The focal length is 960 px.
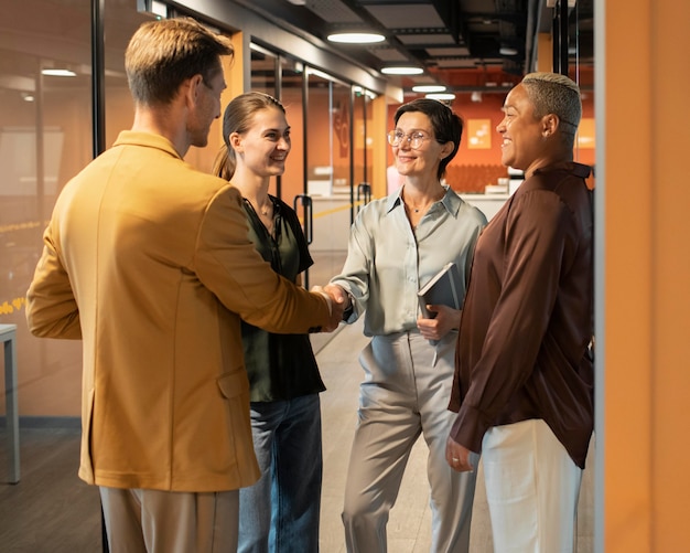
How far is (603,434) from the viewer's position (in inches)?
60.8

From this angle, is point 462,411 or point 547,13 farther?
point 547,13

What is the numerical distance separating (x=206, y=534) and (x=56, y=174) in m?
1.93

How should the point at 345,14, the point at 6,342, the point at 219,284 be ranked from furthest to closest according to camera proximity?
1. the point at 345,14
2. the point at 6,342
3. the point at 219,284

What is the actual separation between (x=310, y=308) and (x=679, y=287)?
3.27ft

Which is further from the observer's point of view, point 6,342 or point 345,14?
point 345,14

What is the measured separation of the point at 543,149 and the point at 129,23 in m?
2.69

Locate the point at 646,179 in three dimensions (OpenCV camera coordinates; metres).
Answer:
(0.47, -0.15, 1.49)

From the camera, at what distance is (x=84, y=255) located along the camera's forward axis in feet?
6.58

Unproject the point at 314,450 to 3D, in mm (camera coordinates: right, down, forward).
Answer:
(-95, 543, 2996)

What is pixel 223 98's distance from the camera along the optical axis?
668 centimetres

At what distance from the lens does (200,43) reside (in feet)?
6.70

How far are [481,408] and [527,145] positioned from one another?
0.65 m

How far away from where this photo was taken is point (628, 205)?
1503mm

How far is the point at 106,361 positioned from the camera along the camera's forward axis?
2.00 m

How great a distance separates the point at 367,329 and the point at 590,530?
3.37 ft

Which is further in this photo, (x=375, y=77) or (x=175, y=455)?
(x=375, y=77)

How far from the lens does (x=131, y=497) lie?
2100 millimetres

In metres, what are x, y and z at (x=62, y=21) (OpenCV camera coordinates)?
(-1.05, -0.94, 3.56)

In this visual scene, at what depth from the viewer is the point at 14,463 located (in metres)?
3.31

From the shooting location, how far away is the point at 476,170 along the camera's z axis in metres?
23.0

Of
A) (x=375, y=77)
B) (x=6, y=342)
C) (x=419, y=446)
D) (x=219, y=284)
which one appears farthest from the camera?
(x=375, y=77)

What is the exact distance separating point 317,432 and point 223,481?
3.28 ft
